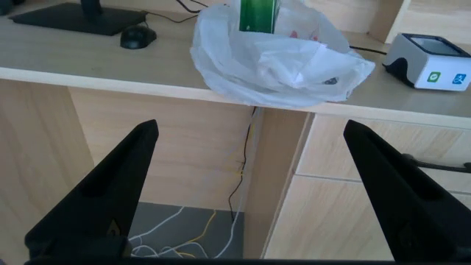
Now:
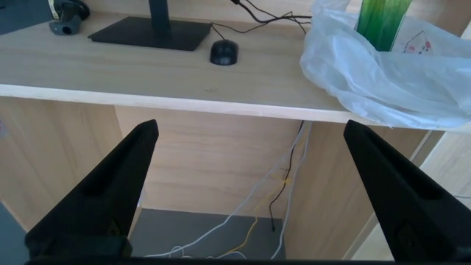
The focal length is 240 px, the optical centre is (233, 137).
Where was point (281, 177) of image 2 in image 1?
[236, 169]
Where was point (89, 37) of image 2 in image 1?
[10, 18]
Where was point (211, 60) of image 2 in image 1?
[121, 44]
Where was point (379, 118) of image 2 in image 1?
[235, 96]
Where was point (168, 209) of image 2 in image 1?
hidden
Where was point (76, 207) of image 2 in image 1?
on the gripper
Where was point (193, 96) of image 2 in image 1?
[77, 73]
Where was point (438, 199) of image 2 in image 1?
on the gripper
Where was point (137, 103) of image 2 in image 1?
[26, 77]
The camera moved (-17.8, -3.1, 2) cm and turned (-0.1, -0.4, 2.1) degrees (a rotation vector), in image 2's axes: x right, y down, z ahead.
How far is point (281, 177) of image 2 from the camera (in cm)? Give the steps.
In image 1: (236, 169)
Lens distortion: small
With the camera's turn undone = (236, 169) rotated by (0.1, 0.4, -2.1) degrees = (239, 168)
Disparity in x = 239 - 281 = -42 px
Pixels from centre = 239 - 233 = 6 px
Depth = (focal length * move right - pixels from centre * move ahead) / disparity = (240 * (-17.8) - 6 * 2) / (-42) = (-4272 - 12) / (-42) = -4284 / (-42) = 102.0 cm
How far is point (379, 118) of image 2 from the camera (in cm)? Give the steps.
In image 1: (235, 96)
Lens distortion: small
With the camera's turn undone = (235, 96) rotated by (0.1, 0.4, -2.1) degrees = (235, 95)
Disparity in x = 235 - 379 = -144 px
Pixels from centre = 235 - 233 = 2 px
Depth = (focal length * move right - pixels from centre * move ahead) / disparity = (240 * (-17.8) - 2 * 2) / (-144) = (-4272 - 4) / (-144) = -4276 / (-144) = 29.7 cm
